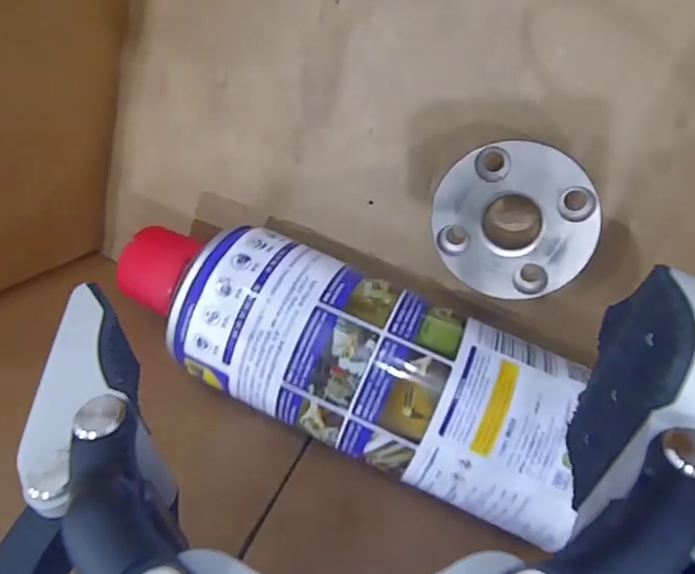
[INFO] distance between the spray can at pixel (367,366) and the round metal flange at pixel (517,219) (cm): 7.1
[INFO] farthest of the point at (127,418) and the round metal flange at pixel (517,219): round metal flange at pixel (517,219)
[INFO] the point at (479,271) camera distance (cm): 17.5
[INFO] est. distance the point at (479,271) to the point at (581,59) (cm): 8.0
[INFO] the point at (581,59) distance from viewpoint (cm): 15.9
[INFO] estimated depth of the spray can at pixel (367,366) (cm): 16.2
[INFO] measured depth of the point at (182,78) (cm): 21.0
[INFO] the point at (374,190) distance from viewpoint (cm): 20.0
